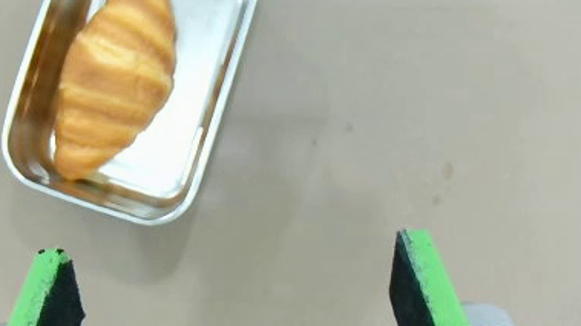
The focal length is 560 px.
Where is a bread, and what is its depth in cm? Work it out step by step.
Pixel: (117, 75)
Edges: (55, 147), (171, 10)
Span in pixels = √((171 - 55)² + (147 - 10)²) = 180 px
Physical span ≈ 11.7 cm
Depth = focal length × physical span / span in pixels = 560 × 11.7 / 180 = 36.4 cm
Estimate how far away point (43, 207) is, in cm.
38.3
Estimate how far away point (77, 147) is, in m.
0.352
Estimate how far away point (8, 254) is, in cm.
38.3
